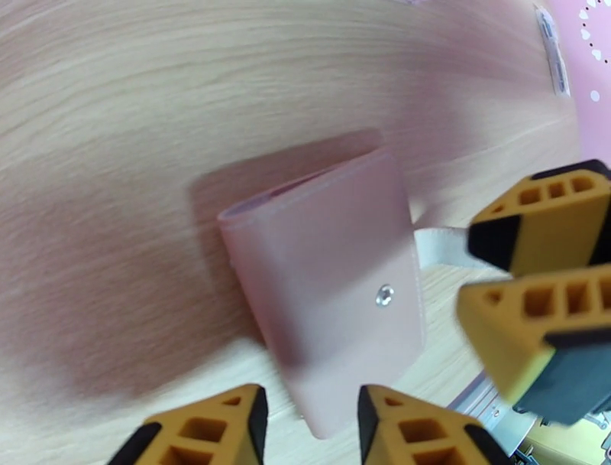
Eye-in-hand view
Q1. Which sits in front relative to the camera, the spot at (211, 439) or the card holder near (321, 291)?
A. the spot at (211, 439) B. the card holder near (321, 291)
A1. A. the spot at (211, 439)

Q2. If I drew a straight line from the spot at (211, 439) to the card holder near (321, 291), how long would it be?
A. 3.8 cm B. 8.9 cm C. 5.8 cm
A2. C. 5.8 cm

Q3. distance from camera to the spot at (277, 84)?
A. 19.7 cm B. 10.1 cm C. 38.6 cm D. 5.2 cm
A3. B. 10.1 cm

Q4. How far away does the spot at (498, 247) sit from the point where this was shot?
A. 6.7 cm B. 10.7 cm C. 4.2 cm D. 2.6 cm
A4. B. 10.7 cm

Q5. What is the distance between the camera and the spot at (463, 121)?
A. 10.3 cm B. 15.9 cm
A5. B. 15.9 cm

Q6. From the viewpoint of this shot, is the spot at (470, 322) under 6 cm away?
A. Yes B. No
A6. B. No

